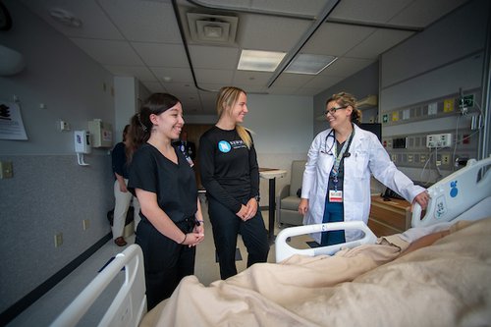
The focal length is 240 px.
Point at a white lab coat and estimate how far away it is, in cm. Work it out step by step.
Pixel: (353, 178)
Edges: (301, 190), (396, 167)
Apparent span = √((396 - 301)² + (190 - 167)²) = 98 px
Actual span ≈ 64.5 cm
Depth = focal length · actual span / apparent span = 240 · 64.5 / 98 = 158.0 cm
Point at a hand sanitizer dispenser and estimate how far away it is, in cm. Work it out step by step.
Pixel: (81, 145)
Edges: (81, 131), (81, 165)
Apparent span = 165 - 131 = 34 px
Actual span ≈ 35.1 cm
Depth = focal length · actual span / apparent span = 240 · 35.1 / 34 = 247.8 cm
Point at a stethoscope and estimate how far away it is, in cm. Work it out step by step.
Pixel: (332, 145)
Edges: (324, 141), (349, 149)
Apparent span = √((349 - 324)² + (149 - 141)²) = 26 px
Actual span ≈ 18.0 cm
Depth = focal length · actual span / apparent span = 240 · 18.0 / 26 = 166.2 cm
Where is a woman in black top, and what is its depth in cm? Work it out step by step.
Pixel: (165, 199)
Edges: (159, 93), (169, 296)
Apparent span = √((169 - 159)² + (296 - 93)²) = 203 px
Actual span ≈ 104.0 cm
Depth = focal length · actual span / apparent span = 240 · 104.0 / 203 = 123.0 cm
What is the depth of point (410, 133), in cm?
244.0
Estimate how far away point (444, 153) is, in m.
2.128
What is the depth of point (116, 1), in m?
1.894
